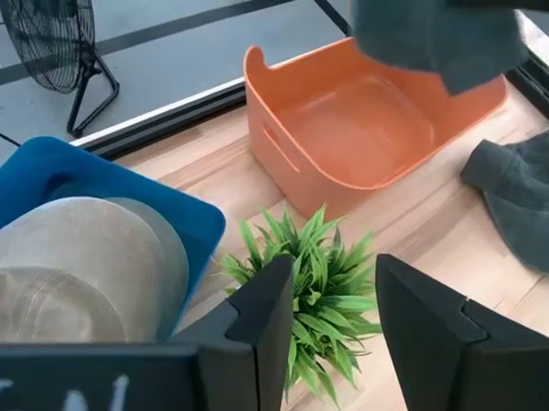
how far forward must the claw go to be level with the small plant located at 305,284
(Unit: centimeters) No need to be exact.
12cm
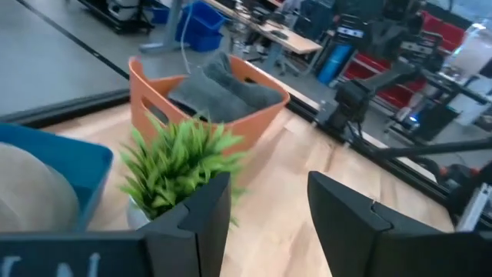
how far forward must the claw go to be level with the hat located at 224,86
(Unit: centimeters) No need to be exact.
34cm
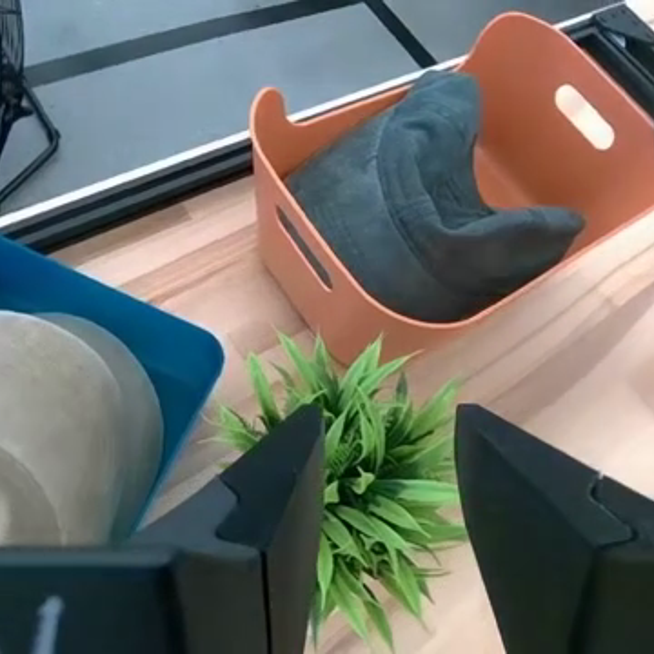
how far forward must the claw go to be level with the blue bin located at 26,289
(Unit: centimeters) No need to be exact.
25cm
